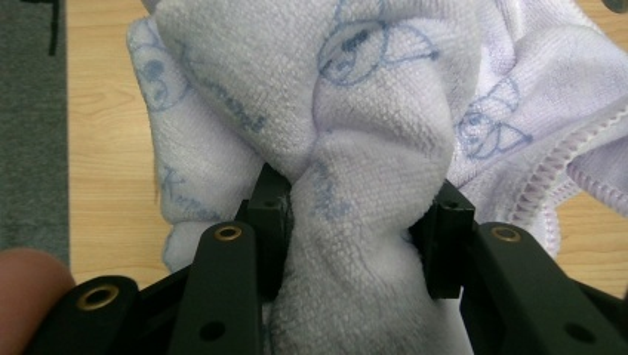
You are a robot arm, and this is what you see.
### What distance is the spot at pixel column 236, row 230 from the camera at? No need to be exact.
Approx. 7 cm

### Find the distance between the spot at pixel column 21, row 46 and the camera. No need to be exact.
Approx. 86 cm

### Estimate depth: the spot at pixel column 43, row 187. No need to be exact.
Approx. 86 cm

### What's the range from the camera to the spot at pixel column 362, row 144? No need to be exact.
Approx. 8 cm

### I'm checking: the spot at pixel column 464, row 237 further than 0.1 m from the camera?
No

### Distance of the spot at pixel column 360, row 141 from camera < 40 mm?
No

